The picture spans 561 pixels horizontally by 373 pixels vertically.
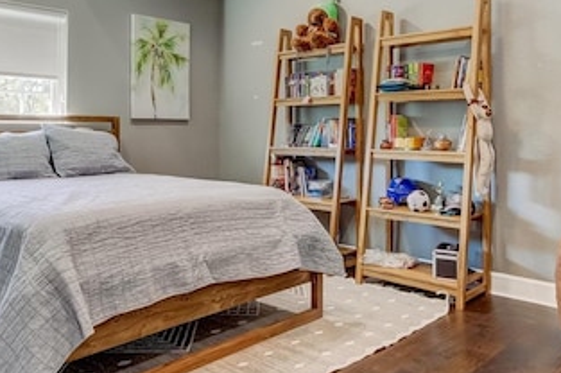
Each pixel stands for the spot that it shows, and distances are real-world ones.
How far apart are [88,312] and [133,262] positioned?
27 centimetres

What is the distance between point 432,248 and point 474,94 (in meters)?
1.20

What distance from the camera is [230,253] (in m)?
2.68

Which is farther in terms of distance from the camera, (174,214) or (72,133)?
(72,133)

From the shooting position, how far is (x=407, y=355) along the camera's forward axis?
2795 millimetres

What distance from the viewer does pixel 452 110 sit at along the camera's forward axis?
152 inches

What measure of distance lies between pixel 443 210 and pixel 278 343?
1.50 m

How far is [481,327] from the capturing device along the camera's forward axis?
3.19 metres

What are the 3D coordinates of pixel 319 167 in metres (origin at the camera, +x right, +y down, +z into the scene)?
(0.33, -0.17, 4.76)

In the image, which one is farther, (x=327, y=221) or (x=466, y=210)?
(x=327, y=221)

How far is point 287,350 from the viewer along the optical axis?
111 inches

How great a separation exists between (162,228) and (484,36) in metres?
2.46

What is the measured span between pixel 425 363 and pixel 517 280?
1317 millimetres

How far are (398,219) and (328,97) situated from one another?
3.48ft

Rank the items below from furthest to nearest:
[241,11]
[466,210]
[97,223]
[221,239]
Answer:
1. [241,11]
2. [466,210]
3. [221,239]
4. [97,223]

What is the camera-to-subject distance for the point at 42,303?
200cm

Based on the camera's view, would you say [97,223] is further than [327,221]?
No

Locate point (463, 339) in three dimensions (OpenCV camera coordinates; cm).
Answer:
(93, 77, 300)

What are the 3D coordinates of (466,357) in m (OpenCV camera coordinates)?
(0.88, 0.79, 2.79)

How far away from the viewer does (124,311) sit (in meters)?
2.23

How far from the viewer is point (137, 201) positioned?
98.5 inches

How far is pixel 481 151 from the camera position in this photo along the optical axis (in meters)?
3.47

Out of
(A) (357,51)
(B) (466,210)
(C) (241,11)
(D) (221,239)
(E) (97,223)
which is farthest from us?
(C) (241,11)
